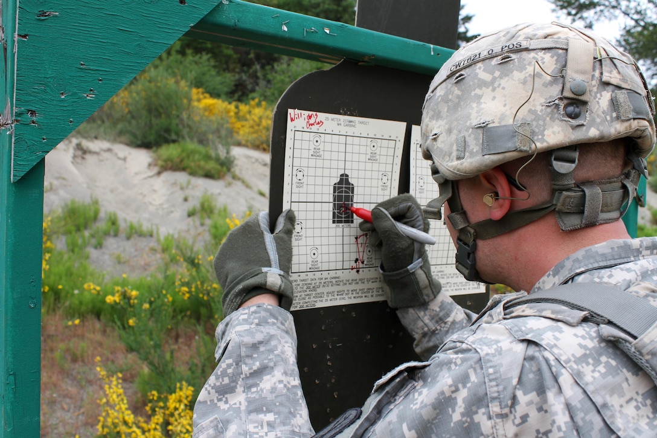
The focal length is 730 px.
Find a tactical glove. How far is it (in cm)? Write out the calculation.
Pixel: (402, 252)
Edge pixels: (390, 199), (413, 305)
Apparent size = √((413 - 390)² + (305 - 199)²) = 108 px
Physical size ≈ 14.9 cm
Distance from the camera = focal length · physical size / apparent size = 730 · 14.9 / 108 = 100.7 cm
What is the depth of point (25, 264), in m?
0.77
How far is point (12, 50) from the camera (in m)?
0.74
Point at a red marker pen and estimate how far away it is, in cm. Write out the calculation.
Pixel: (400, 227)
Edge pixels: (349, 208), (435, 242)
Apparent size = √((435 - 349)² + (242 - 208)²) = 92 px
Physical size ≈ 12.4 cm
Distance from the camera = focal length · physical size / apparent size = 730 · 12.4 / 92 = 98.4 cm
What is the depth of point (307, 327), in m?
0.98
